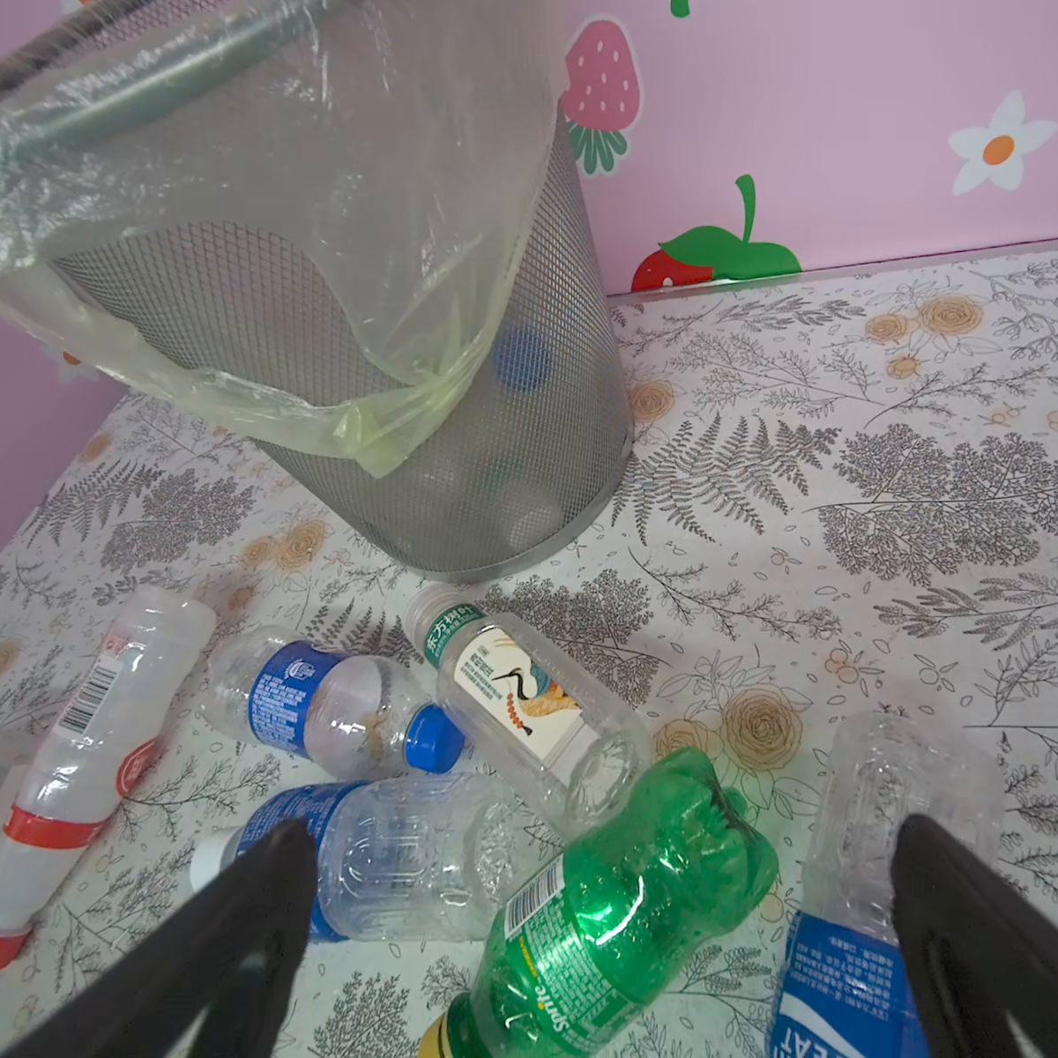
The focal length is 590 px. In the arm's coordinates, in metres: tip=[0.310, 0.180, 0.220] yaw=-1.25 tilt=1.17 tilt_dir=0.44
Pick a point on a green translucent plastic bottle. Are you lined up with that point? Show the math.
Green translucent plastic bottle: at (658, 883)
Where the gripper would land if it went straight down: (732, 962)
Error right in the picture ≈ -0.018 m
Error up in the picture ≈ 0.019 m
Picture right, in the arm's axes = (cos(yaw), sin(yaw)) = (cos(-1.25), sin(-1.25)) = (0.315, -0.949)
Picture up, in the arm's axes = (-sin(yaw), cos(yaw)) = (0.949, 0.315)
Move = error right × picture right + error up × picture up = -0.018 × (0.315, -0.949) + 0.019 × (0.949, 0.315) = (0.012, 0.023) m
Target = tip + move = (0.310, 0.180) + (0.012, 0.023) = (0.322, 0.203) m
Length of the move = √(0.012² + 0.023²) = 0.026 m
Lined up (within 0.02 m)? 0.026 ≥ 0.02, so no
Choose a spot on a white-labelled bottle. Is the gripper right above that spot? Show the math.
White-labelled bottle: at (553, 729)
Where the gripper would land if it went straight down: (732, 962)
Error right in the picture ≈ -0.059 m
Error up in the picture ≈ 0.074 m
Picture right, in the arm's axes = (cos(yaw), sin(yaw)) = (cos(-1.25), sin(-1.25)) = (0.315, -0.949)
Picture up, in the arm's axes = (-sin(yaw), cos(yaw)) = (0.949, 0.315)
Move = error right × picture right + error up × picture up = -0.059 × (0.315, -0.949) + 0.074 × (0.949, 0.315) = (0.052, 0.079) m
Target = tip + move = (0.310, 0.180) + (0.052, 0.079) = (0.362, 0.259) m
Length of the move = √(0.052² + 0.079²) = 0.095 m
Lined up (within 0.02 m)? 0.095 ≥ 0.02, so no
